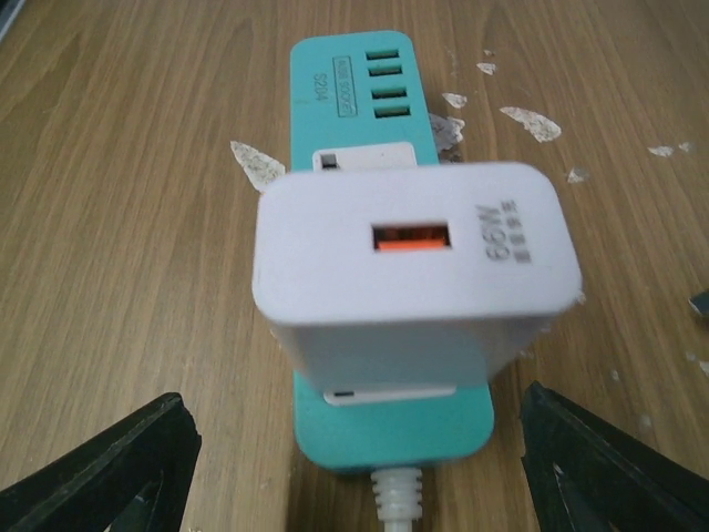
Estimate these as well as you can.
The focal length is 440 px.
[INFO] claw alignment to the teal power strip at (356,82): Left 0.1 centimeters and up 6.3 centimeters
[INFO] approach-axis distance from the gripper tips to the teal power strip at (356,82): 10.3 centimeters
